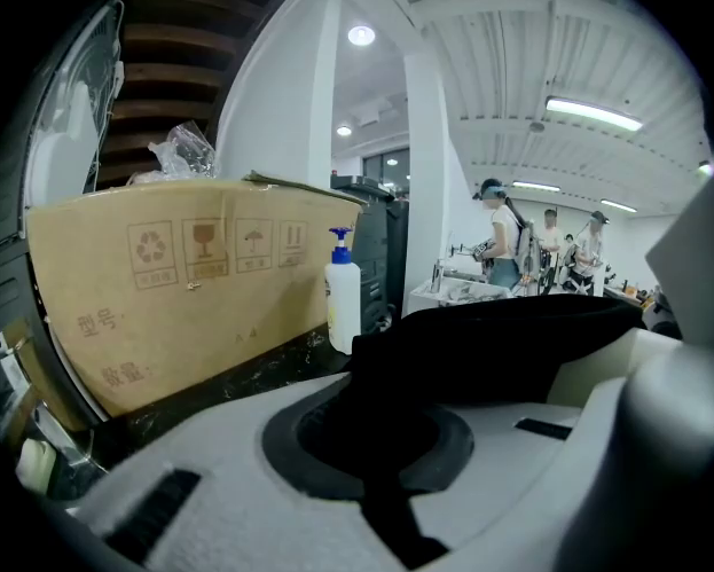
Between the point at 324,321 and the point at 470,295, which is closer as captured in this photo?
the point at 324,321

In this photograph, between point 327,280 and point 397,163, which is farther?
point 397,163

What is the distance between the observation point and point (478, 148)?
8.007 feet

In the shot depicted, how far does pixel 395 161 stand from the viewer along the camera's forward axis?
11.446ft

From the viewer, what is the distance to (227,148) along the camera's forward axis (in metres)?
1.040

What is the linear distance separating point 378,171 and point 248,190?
4.603 meters

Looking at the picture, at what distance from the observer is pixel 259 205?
19.2cm

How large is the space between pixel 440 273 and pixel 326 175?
68.3 cm

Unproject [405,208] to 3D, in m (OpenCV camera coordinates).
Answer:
(0.389, -0.636, 1.310)

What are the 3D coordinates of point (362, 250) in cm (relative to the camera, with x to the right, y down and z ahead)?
(3.1, -19.6, 93.9)

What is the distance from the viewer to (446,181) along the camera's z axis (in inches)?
38.60

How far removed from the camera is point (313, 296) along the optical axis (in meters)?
0.324

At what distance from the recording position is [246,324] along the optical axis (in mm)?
232

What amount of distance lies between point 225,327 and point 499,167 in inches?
208.44

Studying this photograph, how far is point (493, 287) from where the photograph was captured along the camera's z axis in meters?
0.835

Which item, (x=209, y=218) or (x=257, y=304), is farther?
(x=257, y=304)

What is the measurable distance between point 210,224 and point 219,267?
5.3cm

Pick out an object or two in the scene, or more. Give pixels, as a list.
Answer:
- limp bag [486,341]
